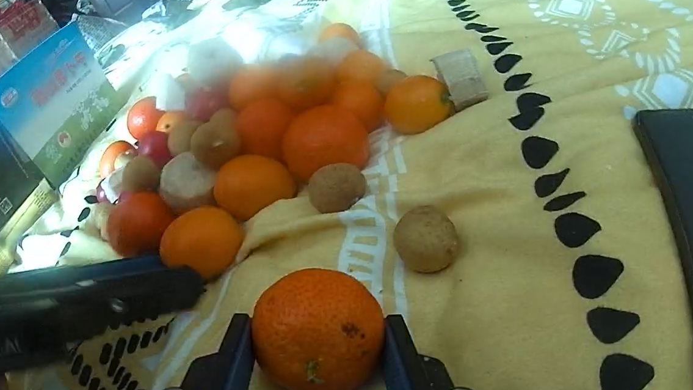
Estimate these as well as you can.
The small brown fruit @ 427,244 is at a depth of 0.129 metres.
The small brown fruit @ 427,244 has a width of 0.023 metres.
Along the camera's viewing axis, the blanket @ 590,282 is 0.093 metres out.
